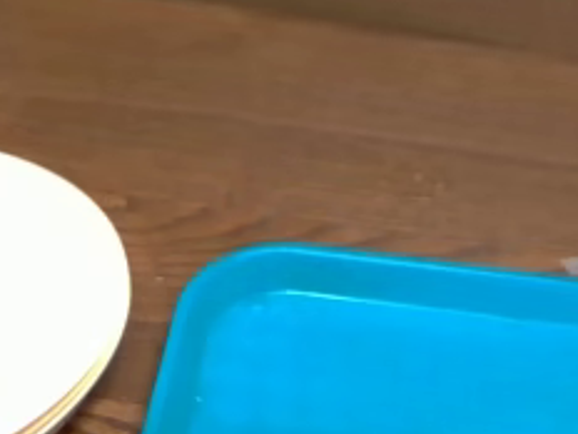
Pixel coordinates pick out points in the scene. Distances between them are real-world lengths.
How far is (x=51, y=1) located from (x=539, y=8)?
13.97 inches

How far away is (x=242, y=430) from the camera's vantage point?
29.7 cm

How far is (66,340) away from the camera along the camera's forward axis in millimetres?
307

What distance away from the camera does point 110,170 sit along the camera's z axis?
0.414 metres

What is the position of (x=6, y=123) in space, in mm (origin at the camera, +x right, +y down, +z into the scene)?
(-148, -50, 438)

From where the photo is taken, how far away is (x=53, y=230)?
1.131ft

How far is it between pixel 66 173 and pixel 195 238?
0.078 m

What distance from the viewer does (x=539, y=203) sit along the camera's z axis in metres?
0.432

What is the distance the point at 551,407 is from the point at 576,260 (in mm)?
101

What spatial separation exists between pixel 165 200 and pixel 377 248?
10.5cm

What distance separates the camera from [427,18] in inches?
23.73

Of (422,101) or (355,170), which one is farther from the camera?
(422,101)

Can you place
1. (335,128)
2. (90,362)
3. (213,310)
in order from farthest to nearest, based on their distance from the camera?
(335,128), (213,310), (90,362)

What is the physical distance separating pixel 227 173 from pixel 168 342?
13.6 centimetres

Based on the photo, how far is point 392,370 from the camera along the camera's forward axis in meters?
0.327

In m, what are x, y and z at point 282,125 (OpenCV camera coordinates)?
(-0.003, -0.053, 0.467)

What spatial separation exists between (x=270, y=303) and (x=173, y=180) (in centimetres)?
9.8

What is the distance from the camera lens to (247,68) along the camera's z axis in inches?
20.42

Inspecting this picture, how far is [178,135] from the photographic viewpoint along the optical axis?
44.5 centimetres

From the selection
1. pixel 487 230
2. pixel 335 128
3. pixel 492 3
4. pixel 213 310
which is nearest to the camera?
pixel 213 310

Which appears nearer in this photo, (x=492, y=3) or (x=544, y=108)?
(x=544, y=108)

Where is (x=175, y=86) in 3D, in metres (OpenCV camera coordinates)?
(-0.067, -0.079, 0.490)

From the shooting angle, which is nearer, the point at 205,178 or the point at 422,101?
the point at 205,178
